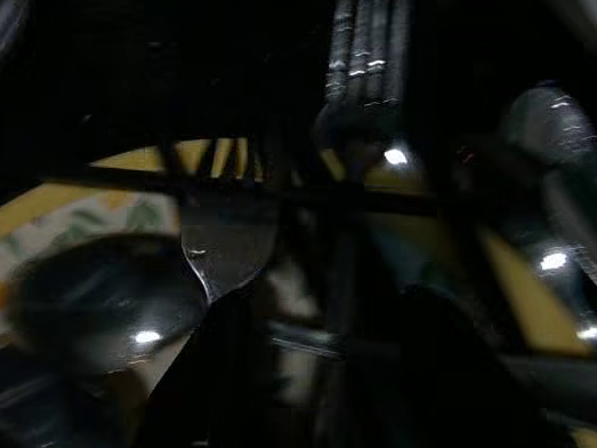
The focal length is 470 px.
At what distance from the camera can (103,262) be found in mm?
127

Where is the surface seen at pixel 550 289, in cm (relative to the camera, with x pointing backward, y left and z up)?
(-12.2, -6.7, -1.7)

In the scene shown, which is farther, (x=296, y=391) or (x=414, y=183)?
(x=414, y=183)

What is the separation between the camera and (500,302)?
0.12m

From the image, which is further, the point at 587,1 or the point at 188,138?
the point at 587,1

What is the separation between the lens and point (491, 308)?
0.12 metres

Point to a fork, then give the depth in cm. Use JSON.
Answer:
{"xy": [225, 237], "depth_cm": 12.2}

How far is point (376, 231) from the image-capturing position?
0.13 meters

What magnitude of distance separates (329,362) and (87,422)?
6.0cm

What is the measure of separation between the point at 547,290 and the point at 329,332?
0.06 m

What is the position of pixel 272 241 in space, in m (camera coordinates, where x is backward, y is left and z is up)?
(-0.123, 0.007, -0.005)

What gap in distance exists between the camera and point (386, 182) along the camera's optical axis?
14.8cm

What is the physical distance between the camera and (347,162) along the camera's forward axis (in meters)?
0.15

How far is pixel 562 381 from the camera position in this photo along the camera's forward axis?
100 mm

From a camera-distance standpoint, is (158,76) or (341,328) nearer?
(341,328)

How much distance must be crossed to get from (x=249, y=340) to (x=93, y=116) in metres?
0.13

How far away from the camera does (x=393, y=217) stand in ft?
0.43

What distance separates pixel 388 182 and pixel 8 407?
12.0 centimetres
